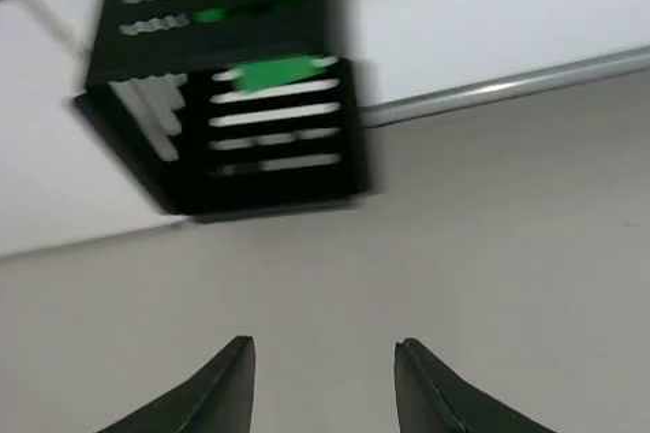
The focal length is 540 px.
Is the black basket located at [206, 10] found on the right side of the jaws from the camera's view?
no
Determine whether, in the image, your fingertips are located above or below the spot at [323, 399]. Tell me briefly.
In the image, the fingertips are above the spot at [323, 399].
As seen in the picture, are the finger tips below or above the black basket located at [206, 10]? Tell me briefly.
In the picture, the finger tips are below the black basket located at [206, 10].
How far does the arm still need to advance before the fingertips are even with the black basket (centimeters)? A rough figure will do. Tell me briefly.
Looks like 7 centimetres.
